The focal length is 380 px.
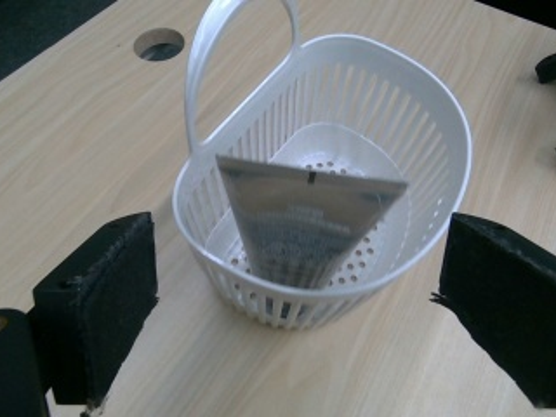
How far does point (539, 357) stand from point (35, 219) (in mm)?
298

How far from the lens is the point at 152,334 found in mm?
232

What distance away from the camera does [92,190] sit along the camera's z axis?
281mm

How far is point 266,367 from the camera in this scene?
8.92 inches

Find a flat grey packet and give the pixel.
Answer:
[306,216]

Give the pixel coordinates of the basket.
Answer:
(332,198)

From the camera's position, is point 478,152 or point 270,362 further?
point 478,152

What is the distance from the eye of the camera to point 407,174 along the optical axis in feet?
0.826

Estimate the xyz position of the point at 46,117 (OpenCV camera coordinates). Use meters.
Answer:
(-0.197, -0.078, 0.313)

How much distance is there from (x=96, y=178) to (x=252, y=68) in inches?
6.75

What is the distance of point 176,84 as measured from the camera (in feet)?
1.106

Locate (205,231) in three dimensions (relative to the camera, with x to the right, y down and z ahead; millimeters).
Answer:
(-42, 14, 219)

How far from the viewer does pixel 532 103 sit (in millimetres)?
345

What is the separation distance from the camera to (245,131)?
0.678 ft

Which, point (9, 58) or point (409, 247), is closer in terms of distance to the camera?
point (409, 247)

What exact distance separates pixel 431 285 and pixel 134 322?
0.222 m

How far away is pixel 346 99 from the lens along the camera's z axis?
0.843 feet

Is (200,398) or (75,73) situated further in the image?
(75,73)

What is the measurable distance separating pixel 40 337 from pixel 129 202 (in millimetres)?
226
